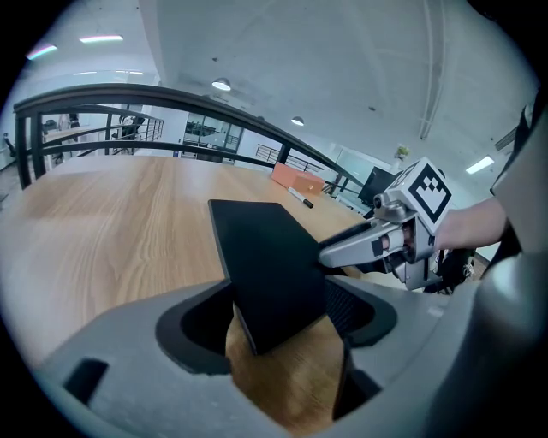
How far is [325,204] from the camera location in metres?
0.55

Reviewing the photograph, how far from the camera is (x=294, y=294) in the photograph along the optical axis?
10.9cm

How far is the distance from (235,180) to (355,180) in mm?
2272

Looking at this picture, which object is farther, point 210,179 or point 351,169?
point 351,169

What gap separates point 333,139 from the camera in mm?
4992

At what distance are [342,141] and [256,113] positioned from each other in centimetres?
432.3

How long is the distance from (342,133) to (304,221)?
230.67 inches

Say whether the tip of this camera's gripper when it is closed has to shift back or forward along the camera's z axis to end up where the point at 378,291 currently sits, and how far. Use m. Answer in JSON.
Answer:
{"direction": "back", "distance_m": 0.054}

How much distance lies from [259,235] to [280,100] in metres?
6.54

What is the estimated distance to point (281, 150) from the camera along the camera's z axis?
0.85 metres

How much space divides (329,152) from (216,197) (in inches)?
245.40

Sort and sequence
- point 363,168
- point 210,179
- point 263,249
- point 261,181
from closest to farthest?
point 263,249 < point 210,179 < point 261,181 < point 363,168

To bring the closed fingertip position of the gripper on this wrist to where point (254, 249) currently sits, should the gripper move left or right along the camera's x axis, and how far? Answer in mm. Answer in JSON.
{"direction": "left", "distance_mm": 33}

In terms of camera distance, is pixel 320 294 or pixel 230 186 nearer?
pixel 320 294

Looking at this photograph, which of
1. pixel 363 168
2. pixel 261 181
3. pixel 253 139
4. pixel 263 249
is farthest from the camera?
pixel 253 139

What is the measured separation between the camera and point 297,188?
536mm

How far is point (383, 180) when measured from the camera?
4.274 ft

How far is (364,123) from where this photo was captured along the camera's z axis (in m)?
3.35

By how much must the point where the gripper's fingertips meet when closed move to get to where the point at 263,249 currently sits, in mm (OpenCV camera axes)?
(-24, -18, 26)

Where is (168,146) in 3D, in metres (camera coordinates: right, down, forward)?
(-0.491, -0.311, 0.429)

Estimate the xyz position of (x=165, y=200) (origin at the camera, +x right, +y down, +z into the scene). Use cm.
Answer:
(-19.3, -2.7, 17.9)

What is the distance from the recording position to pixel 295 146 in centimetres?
86.2

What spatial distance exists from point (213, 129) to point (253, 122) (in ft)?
24.03

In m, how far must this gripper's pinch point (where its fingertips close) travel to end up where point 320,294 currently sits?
0.04

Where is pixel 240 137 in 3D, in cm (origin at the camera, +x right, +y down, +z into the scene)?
(-222.6, -462.1, 668.0)

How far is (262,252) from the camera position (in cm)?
13.2

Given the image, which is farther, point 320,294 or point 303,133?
point 303,133
